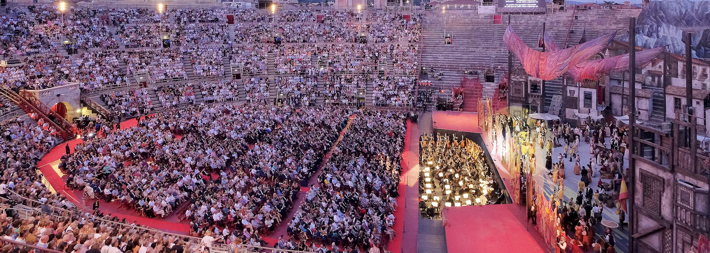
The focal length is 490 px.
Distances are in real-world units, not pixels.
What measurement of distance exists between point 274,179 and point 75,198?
7161 mm

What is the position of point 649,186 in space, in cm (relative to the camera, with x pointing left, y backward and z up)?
(-684, -1138, -140)

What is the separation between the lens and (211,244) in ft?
39.6

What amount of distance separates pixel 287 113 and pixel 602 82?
63.4 feet

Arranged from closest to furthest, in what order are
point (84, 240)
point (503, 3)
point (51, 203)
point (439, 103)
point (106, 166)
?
point (84, 240) → point (51, 203) → point (106, 166) → point (439, 103) → point (503, 3)

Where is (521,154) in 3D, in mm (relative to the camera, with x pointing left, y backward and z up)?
(-6612, -19453, -1118)

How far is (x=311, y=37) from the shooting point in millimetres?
47062

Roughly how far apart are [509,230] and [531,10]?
37334 millimetres

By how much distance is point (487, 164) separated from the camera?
2328 centimetres

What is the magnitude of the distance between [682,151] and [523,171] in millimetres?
7553

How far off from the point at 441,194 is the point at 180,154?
11.3 metres

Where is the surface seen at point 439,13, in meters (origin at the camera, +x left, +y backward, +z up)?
(-8.51, -49.03, 11.31)

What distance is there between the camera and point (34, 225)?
35.0 feet

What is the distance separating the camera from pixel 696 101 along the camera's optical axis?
2267 centimetres

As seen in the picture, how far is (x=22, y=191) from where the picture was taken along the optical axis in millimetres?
15523

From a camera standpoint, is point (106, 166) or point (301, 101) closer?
point (106, 166)

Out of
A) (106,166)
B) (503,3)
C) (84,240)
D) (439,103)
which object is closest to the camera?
(84,240)

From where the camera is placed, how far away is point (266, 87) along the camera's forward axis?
128 ft

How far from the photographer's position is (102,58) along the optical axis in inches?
1481

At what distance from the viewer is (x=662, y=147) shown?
35.2ft

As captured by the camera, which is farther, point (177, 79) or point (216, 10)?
point (216, 10)

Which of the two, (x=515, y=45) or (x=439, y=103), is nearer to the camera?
(x=515, y=45)

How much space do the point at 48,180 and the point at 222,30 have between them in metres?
30.2
